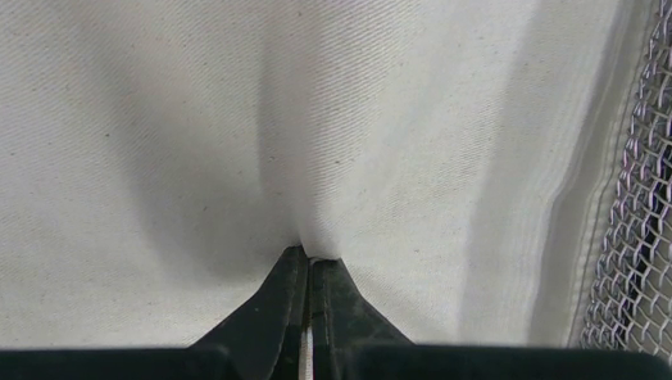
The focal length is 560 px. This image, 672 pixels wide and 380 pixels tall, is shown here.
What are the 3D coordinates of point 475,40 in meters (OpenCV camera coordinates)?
(0.030, -0.032, 0.121)

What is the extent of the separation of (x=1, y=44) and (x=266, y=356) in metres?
0.07

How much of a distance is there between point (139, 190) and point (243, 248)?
0.03 m

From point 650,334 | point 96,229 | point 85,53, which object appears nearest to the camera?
point 85,53

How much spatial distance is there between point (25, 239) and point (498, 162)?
0.11 meters

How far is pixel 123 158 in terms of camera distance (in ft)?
0.38

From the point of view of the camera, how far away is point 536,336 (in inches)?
7.24

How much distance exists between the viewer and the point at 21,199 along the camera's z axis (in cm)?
11.6

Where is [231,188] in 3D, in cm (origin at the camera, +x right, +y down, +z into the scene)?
(-2.4, 0.0, 12.7)

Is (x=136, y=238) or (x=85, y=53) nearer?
(x=85, y=53)

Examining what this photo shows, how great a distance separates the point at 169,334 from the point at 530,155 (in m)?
0.10

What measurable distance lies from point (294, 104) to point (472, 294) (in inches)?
3.41

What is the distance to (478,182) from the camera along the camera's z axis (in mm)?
143

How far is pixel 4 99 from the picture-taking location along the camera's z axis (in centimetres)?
10.4

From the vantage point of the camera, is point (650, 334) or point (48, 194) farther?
point (650, 334)

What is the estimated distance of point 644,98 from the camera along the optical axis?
0.460 ft

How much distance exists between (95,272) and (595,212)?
0.440 feet

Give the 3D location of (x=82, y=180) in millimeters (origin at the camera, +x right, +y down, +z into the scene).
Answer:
(-55, -2, 117)

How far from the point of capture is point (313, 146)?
12.3 centimetres

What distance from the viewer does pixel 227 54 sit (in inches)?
4.31

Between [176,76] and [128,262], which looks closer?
[176,76]

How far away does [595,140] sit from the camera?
0.478 ft

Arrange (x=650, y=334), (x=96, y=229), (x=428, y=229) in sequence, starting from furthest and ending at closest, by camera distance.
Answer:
(x=650, y=334) > (x=428, y=229) > (x=96, y=229)
